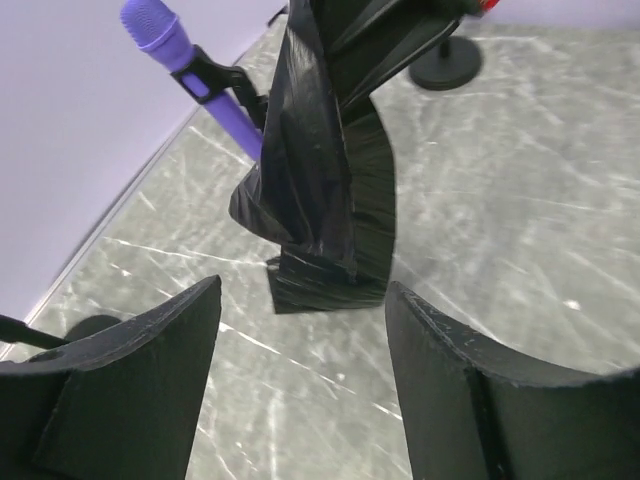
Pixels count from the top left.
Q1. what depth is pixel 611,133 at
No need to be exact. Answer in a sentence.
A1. It's roughly 47 cm from the lens.

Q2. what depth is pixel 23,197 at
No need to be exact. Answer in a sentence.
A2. It's roughly 55 cm from the lens.

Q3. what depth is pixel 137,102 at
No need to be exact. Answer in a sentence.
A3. It's roughly 65 cm from the lens.

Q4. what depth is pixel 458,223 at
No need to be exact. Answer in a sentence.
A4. It's roughly 46 cm from the lens.

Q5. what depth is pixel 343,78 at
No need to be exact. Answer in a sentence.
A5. It's roughly 17 cm from the lens.

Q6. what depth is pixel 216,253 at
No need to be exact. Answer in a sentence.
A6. It's roughly 54 cm from the lens.

